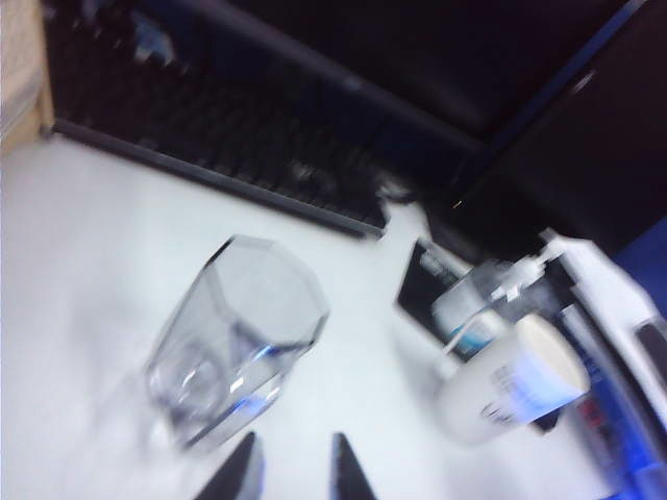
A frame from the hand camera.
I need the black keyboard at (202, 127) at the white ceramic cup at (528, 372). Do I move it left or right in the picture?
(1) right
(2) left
1
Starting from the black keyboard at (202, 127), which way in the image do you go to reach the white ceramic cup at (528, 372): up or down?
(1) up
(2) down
2
